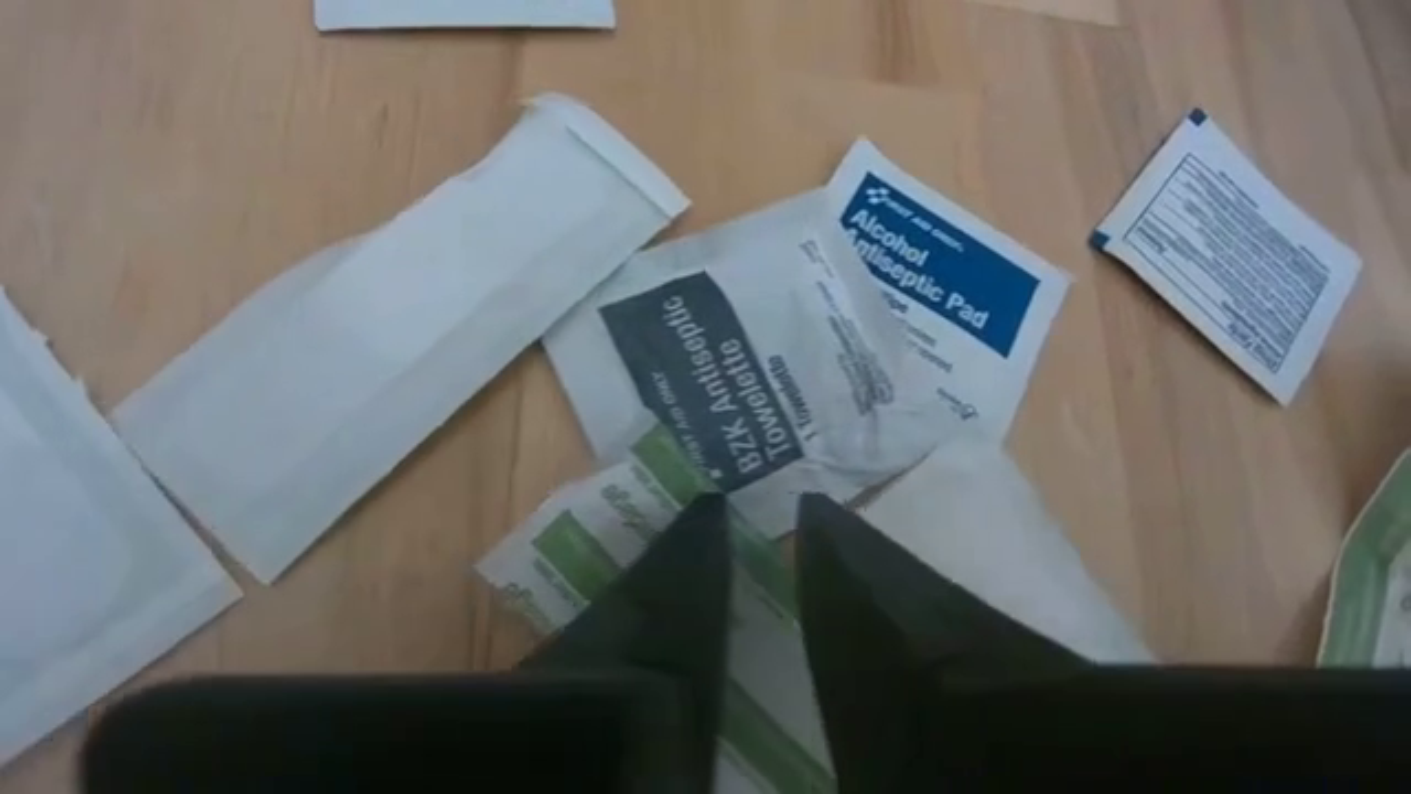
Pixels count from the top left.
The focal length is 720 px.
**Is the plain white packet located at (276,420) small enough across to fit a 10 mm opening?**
No

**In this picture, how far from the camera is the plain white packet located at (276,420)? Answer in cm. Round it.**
About 10 cm

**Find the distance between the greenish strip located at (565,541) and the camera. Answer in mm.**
About 102 mm

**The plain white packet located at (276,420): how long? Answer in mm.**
About 85 mm

